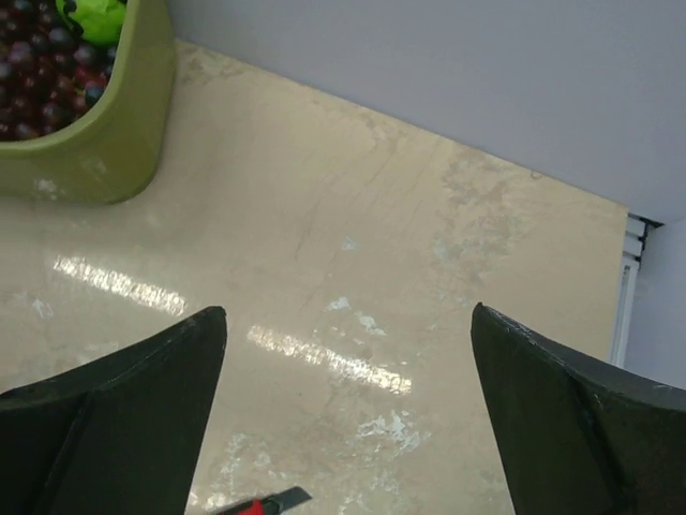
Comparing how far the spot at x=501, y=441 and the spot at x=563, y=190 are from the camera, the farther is the spot at x=563, y=190.
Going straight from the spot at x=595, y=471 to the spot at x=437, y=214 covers 45.5 centimeters.
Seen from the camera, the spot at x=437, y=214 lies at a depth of 51.5 centimeters.
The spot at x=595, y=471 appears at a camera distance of 7.5 centimeters.
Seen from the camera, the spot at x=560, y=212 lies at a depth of 54.1 centimeters.
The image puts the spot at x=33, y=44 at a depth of 40.3 centimeters.
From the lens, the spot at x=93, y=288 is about 43.9 centimeters away.
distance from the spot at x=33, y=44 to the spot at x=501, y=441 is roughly 52.0 centimeters
